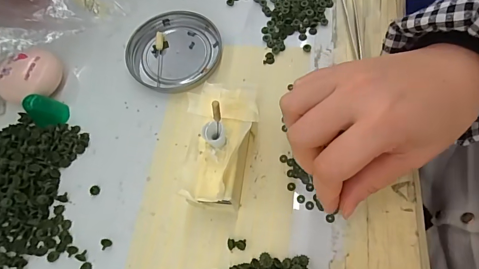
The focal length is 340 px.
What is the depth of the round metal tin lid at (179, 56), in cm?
29.5
